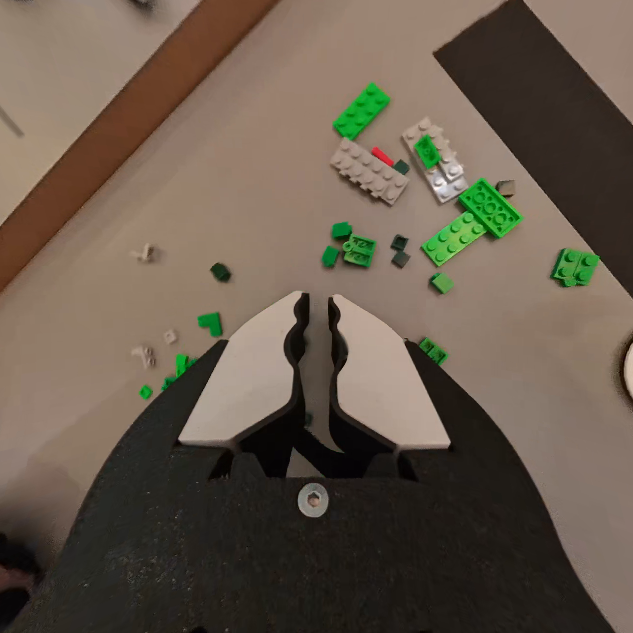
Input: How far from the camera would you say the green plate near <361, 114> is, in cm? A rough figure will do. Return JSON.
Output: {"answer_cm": 16}
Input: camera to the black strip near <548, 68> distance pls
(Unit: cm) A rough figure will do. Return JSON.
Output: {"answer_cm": 14}
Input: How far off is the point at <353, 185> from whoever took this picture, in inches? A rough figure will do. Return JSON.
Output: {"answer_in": 7}
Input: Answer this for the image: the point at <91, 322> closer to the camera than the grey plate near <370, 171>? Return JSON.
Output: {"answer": false}
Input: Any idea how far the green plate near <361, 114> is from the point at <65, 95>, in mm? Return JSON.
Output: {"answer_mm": 195}
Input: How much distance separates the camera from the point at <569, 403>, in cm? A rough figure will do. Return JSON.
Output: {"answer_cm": 14}
